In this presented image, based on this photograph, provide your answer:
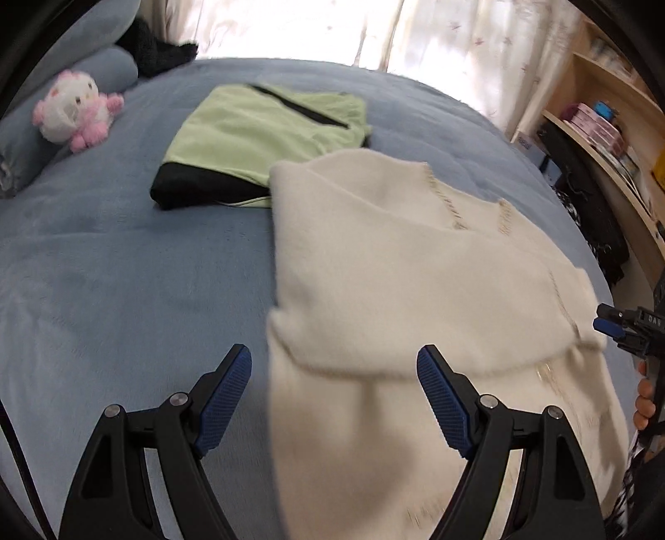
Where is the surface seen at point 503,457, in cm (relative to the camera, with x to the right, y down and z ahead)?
(4.6, 4.7, 4.4)

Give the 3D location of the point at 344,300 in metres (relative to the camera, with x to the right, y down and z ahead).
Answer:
(0.010, 0.014, 0.182)

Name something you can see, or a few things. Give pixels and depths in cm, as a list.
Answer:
- blue bedspread (125, 270): 18.2 cm
- large cream fuzzy cardigan (407, 299): 20.2 cm

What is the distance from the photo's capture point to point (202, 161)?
243 mm

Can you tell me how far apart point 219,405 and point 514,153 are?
1046 mm

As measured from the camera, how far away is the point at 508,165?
54.6 cm

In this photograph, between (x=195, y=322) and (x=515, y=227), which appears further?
(x=515, y=227)

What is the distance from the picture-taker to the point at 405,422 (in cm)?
14.9

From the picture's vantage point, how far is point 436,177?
37.7 centimetres

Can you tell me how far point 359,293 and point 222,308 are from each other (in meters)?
0.107

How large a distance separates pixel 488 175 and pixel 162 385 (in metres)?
0.644

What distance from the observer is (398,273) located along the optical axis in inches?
8.47

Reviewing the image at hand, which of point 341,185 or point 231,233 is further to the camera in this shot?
point 341,185

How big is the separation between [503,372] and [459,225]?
7.90 inches

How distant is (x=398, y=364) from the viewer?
168mm

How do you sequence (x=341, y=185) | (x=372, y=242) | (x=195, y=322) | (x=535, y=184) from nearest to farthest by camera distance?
(x=195, y=322) < (x=372, y=242) < (x=341, y=185) < (x=535, y=184)

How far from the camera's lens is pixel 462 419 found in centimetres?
6.5

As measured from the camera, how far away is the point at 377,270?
209mm
